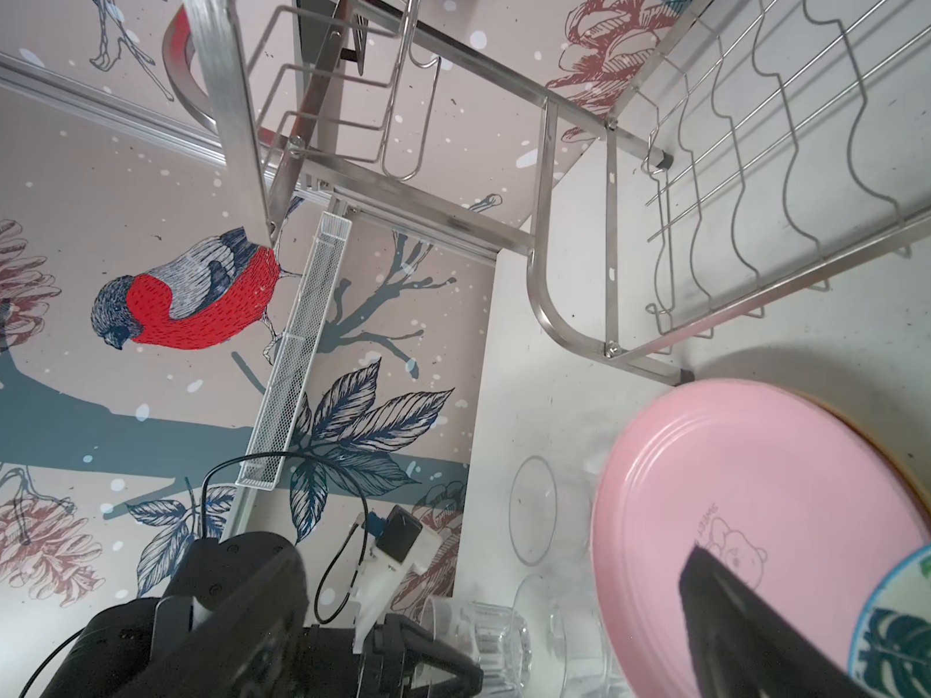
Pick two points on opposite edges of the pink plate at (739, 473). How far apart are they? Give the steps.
Actual size ≈ 19.9 cm
Edges: (593, 562), (910, 494)
Size in the image = √((910 - 593)² + (562 - 494)²) = 324 px
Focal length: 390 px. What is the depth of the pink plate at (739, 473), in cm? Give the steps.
Distance = focal length · actual size / size in the image = 390 · 19.9 / 324 = 24.0 cm
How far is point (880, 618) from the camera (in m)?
0.126
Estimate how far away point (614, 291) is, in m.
0.321
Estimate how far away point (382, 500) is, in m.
0.738
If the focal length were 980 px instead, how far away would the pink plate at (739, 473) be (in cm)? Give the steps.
Distance = focal length · actual size / size in the image = 980 · 19.9 / 324 = 60.2 cm
